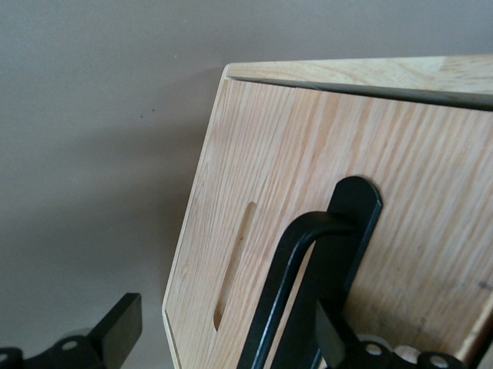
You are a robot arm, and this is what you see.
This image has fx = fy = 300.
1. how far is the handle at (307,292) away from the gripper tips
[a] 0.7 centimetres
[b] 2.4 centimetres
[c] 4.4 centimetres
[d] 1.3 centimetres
[c]
